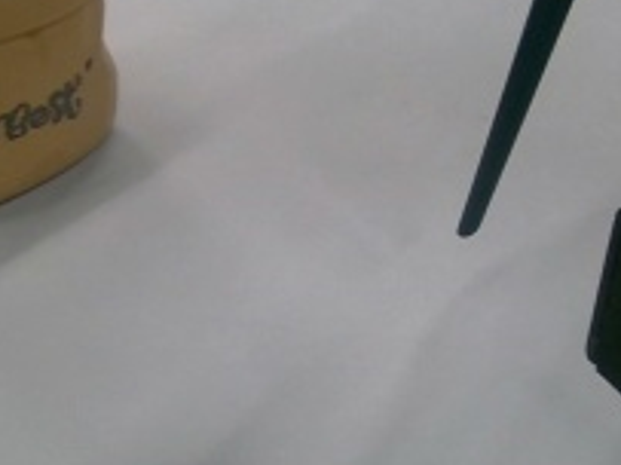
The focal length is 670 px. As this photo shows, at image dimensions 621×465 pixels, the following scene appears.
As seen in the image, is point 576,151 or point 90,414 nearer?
point 90,414

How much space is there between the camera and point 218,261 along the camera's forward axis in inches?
7.82

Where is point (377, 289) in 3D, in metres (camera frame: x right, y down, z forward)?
(0.019, 0.017, 0.201)

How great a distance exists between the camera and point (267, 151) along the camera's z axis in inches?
9.22

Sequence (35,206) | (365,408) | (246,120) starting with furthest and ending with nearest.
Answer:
(246,120) → (35,206) → (365,408)

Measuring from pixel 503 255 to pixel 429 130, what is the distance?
59 millimetres

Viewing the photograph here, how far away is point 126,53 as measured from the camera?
0.261 metres

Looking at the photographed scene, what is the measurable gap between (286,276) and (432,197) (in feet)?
0.203

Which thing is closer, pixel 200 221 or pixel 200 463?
pixel 200 463

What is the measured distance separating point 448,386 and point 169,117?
13.2cm

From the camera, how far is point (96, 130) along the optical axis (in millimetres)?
209

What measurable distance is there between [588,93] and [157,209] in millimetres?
179

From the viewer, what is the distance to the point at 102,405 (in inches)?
6.42

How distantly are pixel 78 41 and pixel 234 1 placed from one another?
128mm

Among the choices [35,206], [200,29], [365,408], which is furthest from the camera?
[200,29]

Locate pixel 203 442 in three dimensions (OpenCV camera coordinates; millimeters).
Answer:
(-27, 52, 162)

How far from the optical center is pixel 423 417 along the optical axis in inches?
6.95

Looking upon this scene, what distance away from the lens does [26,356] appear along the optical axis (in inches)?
6.61

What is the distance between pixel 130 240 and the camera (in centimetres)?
19.9

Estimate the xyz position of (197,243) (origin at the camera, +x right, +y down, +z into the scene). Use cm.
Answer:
(-3.5, 0.3, 20.2)

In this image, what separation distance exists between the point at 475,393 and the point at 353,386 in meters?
0.032

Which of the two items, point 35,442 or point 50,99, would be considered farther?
point 50,99

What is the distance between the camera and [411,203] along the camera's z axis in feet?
0.744
